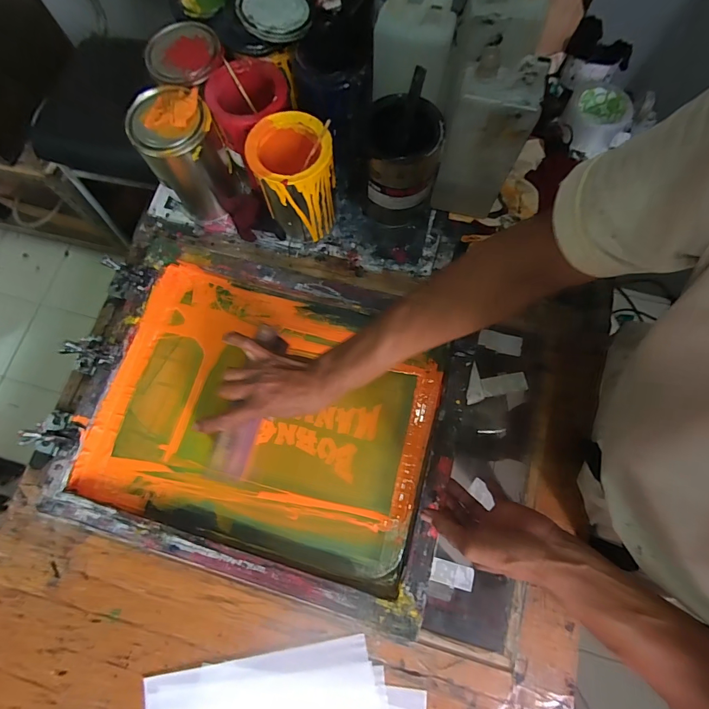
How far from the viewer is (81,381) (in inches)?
21.47

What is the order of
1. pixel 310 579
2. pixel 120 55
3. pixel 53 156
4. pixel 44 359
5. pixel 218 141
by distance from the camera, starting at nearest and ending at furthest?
1. pixel 310 579
2. pixel 218 141
3. pixel 53 156
4. pixel 120 55
5. pixel 44 359

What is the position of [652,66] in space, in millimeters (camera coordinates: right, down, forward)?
(535, -515, 673)

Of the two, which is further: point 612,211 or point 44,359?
point 44,359

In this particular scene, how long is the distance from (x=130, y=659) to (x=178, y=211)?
0.624 meters

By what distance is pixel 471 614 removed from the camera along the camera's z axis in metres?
0.464

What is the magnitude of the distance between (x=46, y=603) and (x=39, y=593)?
15 mm

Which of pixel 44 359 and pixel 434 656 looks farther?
pixel 44 359

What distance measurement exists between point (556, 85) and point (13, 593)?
3.688 ft

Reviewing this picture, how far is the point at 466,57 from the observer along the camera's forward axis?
523mm

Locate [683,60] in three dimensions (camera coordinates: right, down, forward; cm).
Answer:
(57.6, -51.4, 65.8)

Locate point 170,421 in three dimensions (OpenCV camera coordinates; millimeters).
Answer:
(-260, 95, 532)

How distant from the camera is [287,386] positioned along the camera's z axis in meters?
0.434

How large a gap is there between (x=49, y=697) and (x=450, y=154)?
0.838m

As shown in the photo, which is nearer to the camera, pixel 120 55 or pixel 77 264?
pixel 120 55

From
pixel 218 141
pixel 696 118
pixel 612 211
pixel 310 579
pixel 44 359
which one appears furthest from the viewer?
pixel 44 359

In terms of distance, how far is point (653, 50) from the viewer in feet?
2.149

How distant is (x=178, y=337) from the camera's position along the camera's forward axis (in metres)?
0.557

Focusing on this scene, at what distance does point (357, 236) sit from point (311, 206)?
104 millimetres

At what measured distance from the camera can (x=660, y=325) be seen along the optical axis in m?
0.283

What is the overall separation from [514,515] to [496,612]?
164mm

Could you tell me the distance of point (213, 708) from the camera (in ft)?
1.440

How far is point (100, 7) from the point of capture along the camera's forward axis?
0.807 meters
